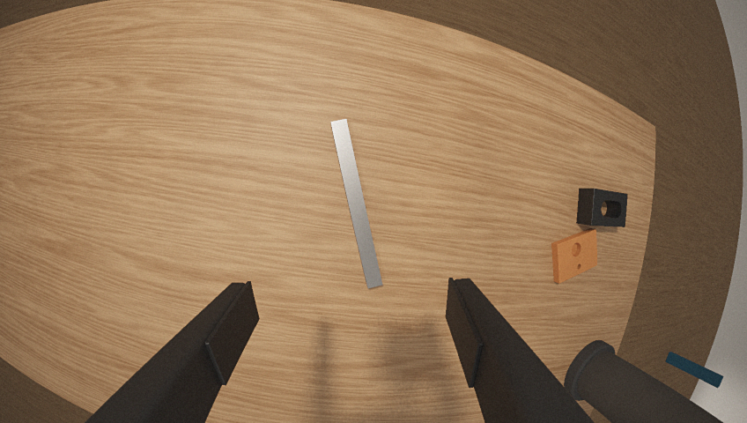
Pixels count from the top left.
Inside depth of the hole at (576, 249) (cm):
0.7 centimetres
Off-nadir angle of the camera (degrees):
10°
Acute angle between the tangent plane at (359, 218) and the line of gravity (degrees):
90°
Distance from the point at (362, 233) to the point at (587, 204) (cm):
24.7 centimetres
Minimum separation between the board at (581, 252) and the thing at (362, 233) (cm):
19.0 centimetres
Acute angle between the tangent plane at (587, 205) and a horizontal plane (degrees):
89°
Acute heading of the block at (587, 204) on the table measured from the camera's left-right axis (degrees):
4°
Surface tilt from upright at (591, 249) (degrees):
90°
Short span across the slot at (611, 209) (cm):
1.9 centimetres
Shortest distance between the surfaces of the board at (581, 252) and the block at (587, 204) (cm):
0.5 centimetres
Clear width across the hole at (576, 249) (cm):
1.6 centimetres
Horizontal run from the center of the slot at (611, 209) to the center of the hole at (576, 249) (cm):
6.4 centimetres
